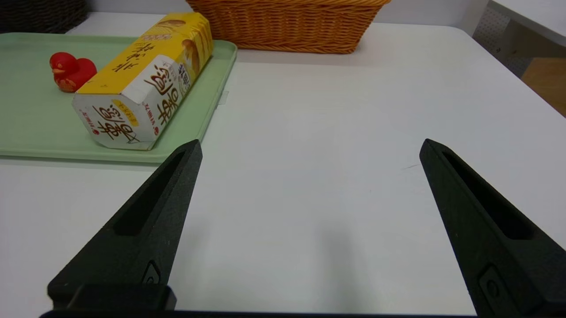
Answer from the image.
distant one of the yellow carton located at (x=126, y=102), the green tray located at (x=44, y=131)	green tray
the yellow carton located at (x=126, y=102) real width (centimetres)	7
